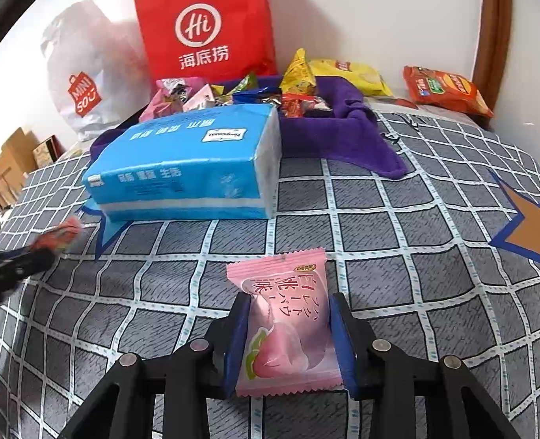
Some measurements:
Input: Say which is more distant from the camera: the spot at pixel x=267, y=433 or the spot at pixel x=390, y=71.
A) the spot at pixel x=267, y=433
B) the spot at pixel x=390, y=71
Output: B)
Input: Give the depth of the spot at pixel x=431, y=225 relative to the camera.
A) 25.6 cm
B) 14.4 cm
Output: B)
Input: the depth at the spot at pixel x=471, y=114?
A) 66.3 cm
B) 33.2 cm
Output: B)
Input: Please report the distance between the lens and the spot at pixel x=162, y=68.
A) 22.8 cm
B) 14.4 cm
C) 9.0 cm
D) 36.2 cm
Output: D)
